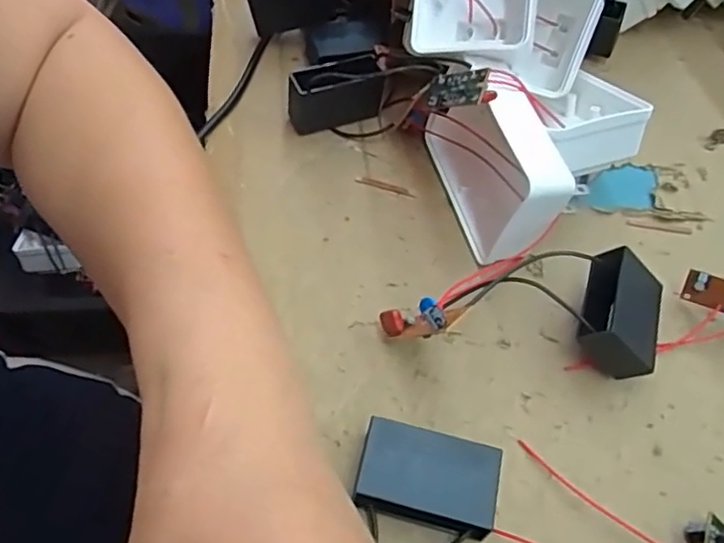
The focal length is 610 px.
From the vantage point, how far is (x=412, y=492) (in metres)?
0.208

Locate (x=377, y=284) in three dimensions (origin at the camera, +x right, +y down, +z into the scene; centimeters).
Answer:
(0.7, 0.6, 27.7)

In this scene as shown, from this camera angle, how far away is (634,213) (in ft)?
1.023

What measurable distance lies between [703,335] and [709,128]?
150 millimetres

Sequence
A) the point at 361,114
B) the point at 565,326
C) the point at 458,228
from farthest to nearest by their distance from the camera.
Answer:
the point at 361,114, the point at 458,228, the point at 565,326

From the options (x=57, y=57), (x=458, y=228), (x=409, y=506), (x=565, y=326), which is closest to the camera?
(x=409, y=506)

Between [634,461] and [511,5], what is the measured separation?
21.1cm

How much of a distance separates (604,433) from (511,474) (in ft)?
0.140

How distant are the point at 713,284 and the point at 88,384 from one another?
398mm

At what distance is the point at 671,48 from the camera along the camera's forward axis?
1.317 ft

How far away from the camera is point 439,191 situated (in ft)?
1.020

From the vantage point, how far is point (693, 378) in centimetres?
25.8

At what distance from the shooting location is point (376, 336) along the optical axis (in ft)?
0.859

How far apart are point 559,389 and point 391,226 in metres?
0.106

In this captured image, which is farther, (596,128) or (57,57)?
(596,128)

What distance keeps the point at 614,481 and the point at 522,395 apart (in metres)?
0.045

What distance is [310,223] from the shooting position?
0.964ft

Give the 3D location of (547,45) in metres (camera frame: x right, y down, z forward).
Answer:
(0.098, -0.119, 0.319)

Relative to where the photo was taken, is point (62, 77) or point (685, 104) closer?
point (62, 77)

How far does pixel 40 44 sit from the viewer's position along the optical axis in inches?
9.22

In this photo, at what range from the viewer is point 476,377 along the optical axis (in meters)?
0.255

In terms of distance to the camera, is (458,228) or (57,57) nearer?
(57,57)

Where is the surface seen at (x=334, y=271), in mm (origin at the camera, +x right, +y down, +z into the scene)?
(-12, 0, 279)
